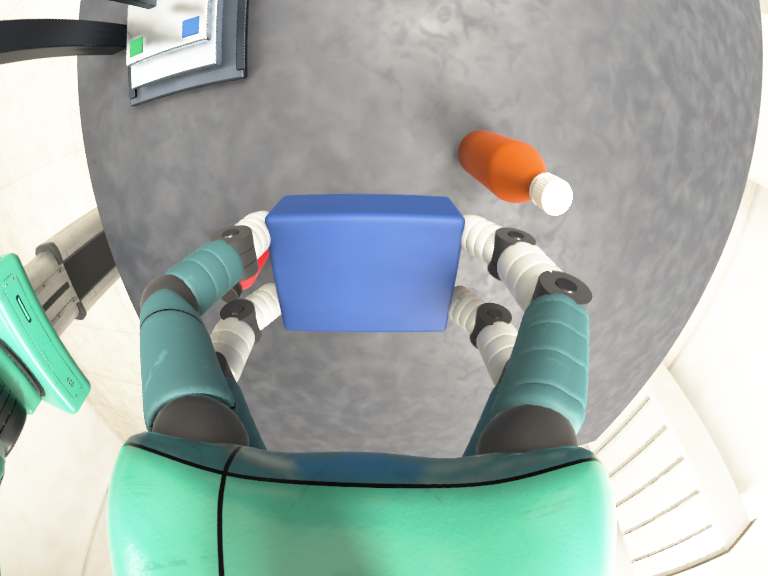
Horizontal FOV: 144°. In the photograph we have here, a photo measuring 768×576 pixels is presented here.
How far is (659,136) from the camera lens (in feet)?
0.986

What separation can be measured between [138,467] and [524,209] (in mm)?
440

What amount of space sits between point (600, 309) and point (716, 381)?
275.9 cm

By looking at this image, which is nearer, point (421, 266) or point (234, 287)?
point (421, 266)

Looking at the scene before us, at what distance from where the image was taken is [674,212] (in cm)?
37.3

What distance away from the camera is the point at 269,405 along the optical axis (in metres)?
0.613

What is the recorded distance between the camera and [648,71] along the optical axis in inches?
9.64

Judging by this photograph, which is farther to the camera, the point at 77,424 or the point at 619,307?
the point at 77,424

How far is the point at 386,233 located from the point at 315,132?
27.2 centimetres

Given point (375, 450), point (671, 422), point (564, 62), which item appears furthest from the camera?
point (671, 422)

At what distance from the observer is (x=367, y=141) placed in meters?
0.329

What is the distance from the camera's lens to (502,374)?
0.331 feet

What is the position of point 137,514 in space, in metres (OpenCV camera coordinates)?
(-0.030, 0.027, 0.021)

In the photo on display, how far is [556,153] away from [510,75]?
12.1 cm

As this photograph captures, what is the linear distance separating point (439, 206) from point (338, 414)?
0.611 meters

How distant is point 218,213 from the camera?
0.367 m

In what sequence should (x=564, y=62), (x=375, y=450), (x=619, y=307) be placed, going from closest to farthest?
(x=564, y=62)
(x=619, y=307)
(x=375, y=450)

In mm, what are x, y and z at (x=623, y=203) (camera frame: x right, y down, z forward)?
(383, -135, 370)

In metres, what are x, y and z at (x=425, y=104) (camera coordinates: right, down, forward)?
(0.048, -0.211, 0.305)

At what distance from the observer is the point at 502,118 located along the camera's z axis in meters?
0.312

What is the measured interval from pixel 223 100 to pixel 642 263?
0.726 meters

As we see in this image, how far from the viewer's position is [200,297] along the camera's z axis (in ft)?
0.258

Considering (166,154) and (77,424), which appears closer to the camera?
(166,154)
